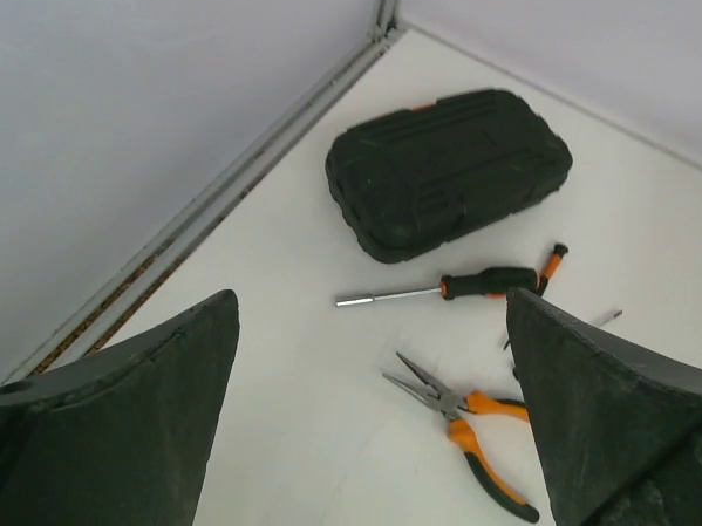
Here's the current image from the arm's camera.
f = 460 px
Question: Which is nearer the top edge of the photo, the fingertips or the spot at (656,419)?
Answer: the fingertips

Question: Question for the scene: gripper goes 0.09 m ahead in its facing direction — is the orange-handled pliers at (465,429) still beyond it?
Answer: nope

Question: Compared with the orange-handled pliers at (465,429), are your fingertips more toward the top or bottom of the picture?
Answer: top

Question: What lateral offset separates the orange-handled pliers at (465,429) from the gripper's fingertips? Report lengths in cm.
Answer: right by 7.2 cm

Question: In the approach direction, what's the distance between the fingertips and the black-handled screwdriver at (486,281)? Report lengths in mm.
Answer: around 166 mm

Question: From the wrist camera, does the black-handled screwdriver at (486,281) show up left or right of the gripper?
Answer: right

